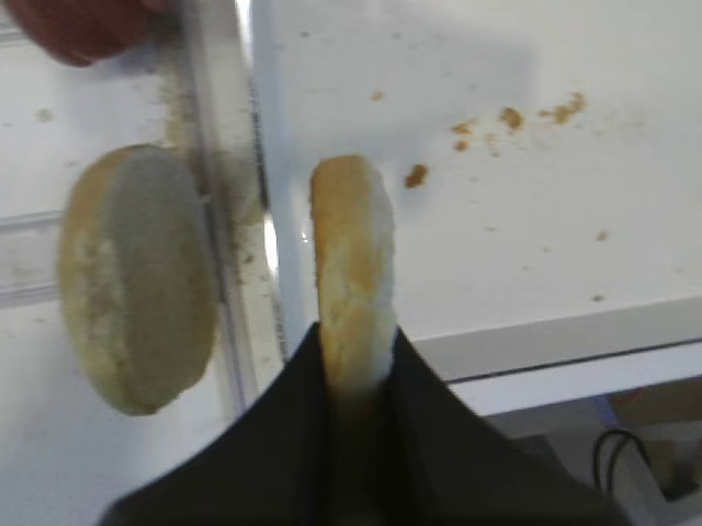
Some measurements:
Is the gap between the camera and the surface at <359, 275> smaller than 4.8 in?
yep
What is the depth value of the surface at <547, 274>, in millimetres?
Looking through the camera, the surface at <547, 274> is about 251 mm away.
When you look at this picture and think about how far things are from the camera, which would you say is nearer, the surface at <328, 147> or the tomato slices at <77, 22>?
Weighing the surface at <328, 147> against the tomato slices at <77, 22> for camera distance, the nearer is the tomato slices at <77, 22>.
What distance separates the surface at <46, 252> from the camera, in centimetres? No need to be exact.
In camera coordinates, the surface at <46, 252> has a depth of 22 cm.
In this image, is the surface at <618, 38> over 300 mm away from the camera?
nope
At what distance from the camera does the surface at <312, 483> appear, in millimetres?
The z-distance from the camera to the surface at <312, 483> is 60 mm.
